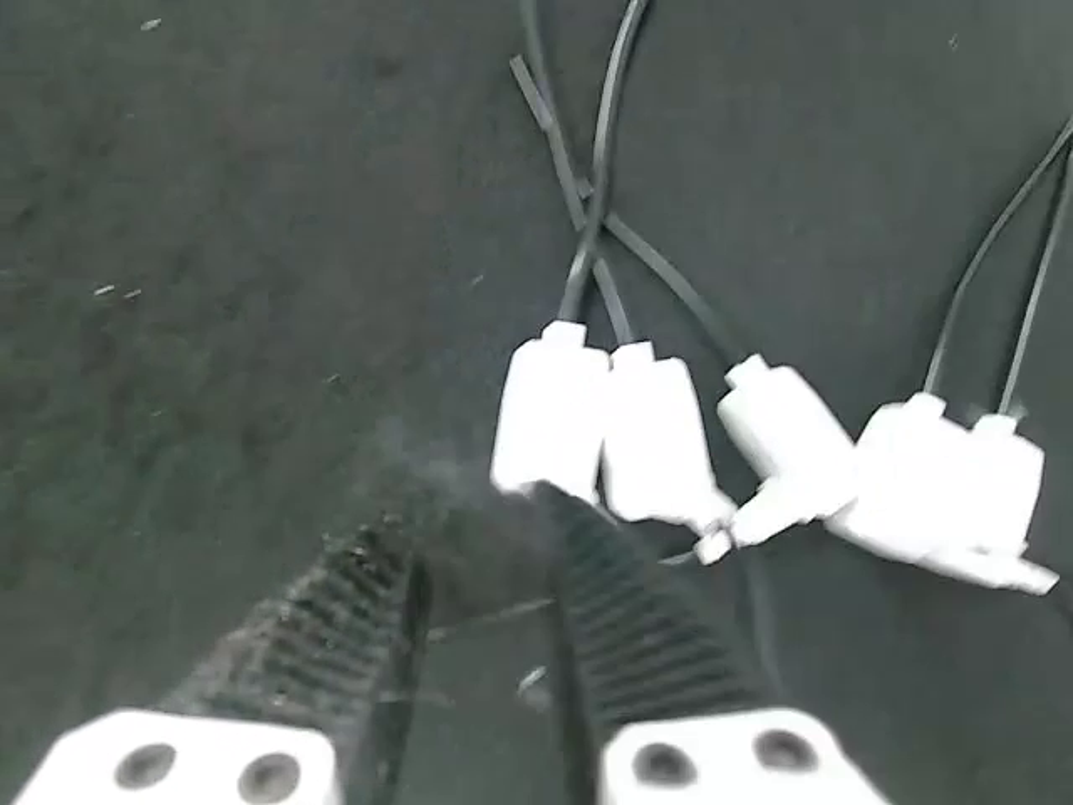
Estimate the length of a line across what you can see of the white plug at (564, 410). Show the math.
Physical size ~ 3.1 cm
Edges: (502, 402), (603, 415)
Size in the image = sqrt((603 - 502)**2 + (415 - 402)**2) = 102 px
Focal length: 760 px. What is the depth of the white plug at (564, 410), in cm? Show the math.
Depth = focal length * physical size / size in the image = 760 * 3.1 / 102 = 23.1 cm
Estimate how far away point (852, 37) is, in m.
0.272
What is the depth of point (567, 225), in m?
0.261
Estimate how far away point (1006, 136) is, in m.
0.280
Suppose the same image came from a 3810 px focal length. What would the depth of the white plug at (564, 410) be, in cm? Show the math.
Depth = focal length * physical size / size in the image = 3810 * 3.1 / 102 = 115.8 cm
